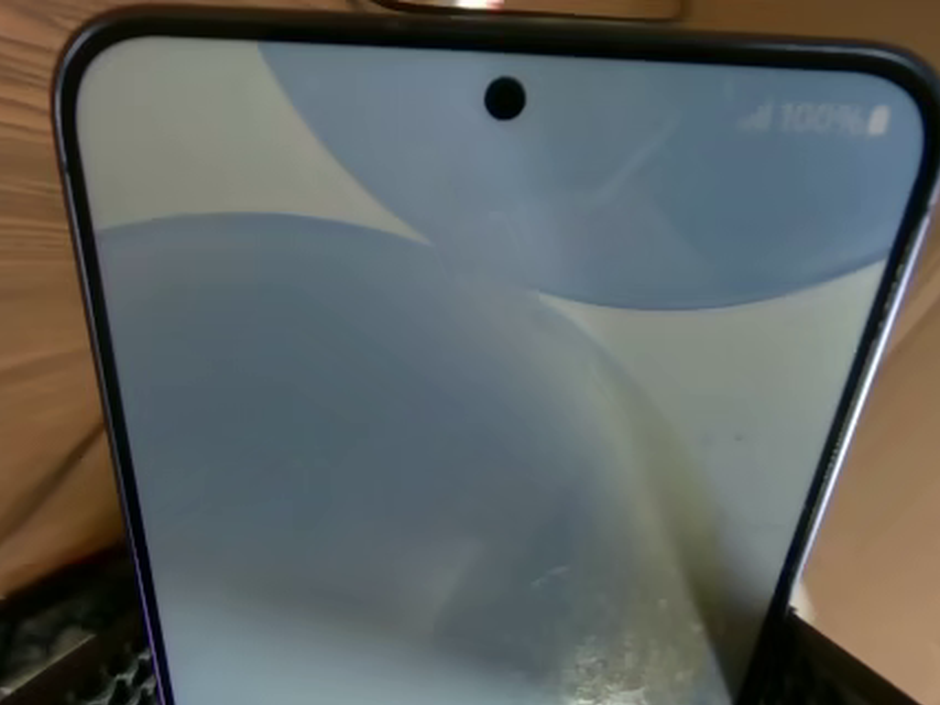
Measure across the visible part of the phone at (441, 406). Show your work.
True size: about 7.4 cm
Endpoints: (104, 399), (855, 415)
Size in pixels = sqrt((855 - 104)^2 + (415 - 399)^2) = 751 px
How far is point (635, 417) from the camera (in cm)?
7.1
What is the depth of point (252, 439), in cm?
7.3
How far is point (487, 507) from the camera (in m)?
0.076
